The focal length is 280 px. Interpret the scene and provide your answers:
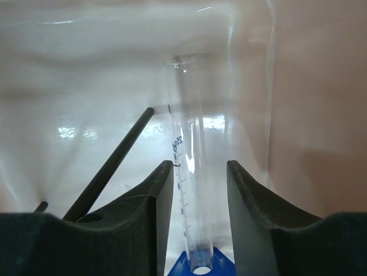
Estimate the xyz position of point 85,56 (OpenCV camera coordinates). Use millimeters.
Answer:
(-56, -47, 162)

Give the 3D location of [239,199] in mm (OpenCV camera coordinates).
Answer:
(20, 22, 98)

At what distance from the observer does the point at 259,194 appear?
0.308 feet

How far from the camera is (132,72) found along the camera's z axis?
0.167m

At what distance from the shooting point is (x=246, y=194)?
94 mm

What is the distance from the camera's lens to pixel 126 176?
19.9 cm

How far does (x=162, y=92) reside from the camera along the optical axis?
17.4 centimetres

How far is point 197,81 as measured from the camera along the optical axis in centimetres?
17.2

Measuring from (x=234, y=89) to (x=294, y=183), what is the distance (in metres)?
0.094

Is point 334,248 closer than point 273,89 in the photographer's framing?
Yes

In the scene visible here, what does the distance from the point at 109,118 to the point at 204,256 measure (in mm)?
127

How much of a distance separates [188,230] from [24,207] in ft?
0.398

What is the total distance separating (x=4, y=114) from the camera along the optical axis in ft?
0.571

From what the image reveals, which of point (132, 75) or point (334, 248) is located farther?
point (132, 75)

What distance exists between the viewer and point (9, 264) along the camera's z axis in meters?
0.033

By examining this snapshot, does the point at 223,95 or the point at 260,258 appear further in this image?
the point at 223,95

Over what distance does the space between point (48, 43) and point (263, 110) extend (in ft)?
0.448
